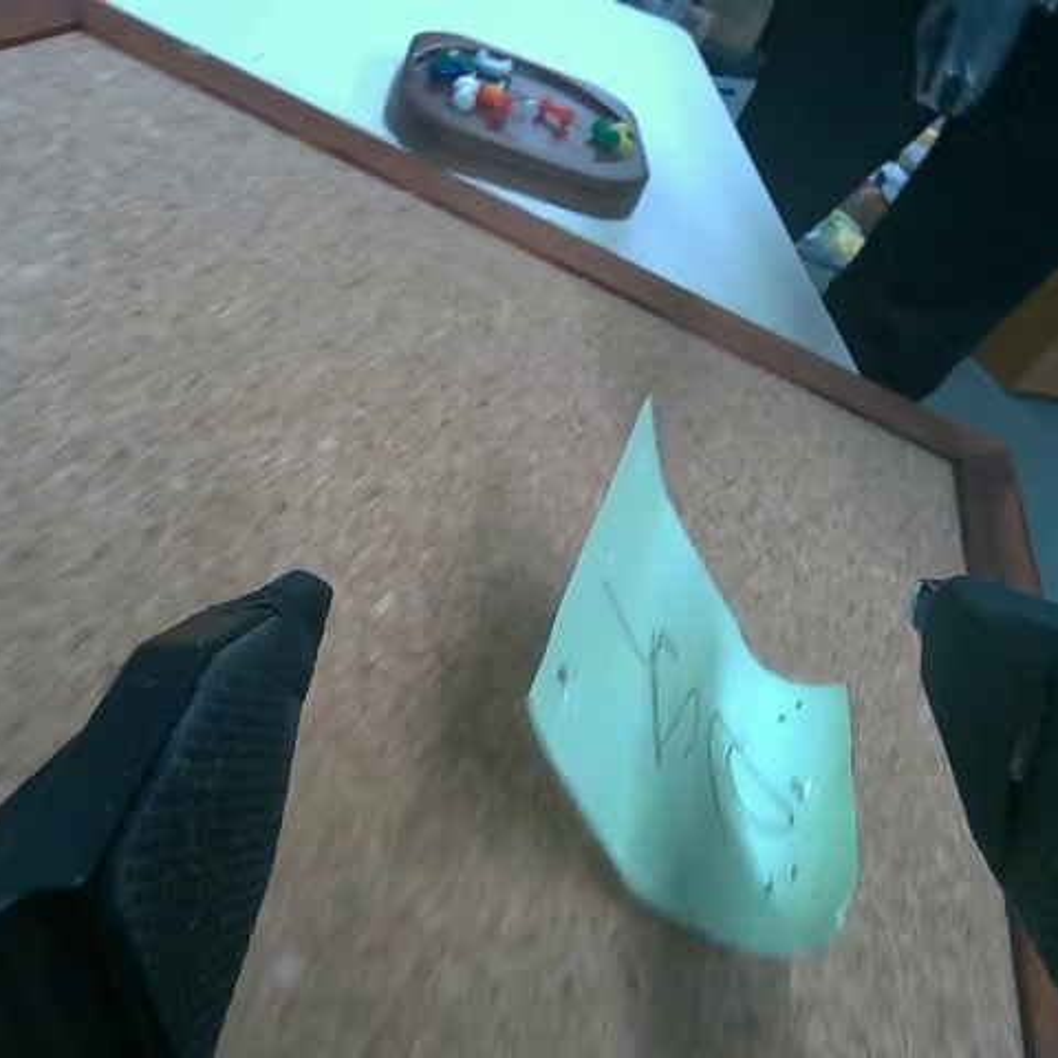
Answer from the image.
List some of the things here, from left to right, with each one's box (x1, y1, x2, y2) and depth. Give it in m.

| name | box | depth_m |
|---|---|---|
| push pin | [452, 75, 481, 112] | 0.281 |
| push pin | [474, 48, 514, 82] | 0.307 |
| push pin | [476, 82, 514, 123] | 0.289 |
| green sticky note | [529, 401, 857, 954] | 0.129 |
| push pin | [538, 97, 575, 139] | 0.303 |

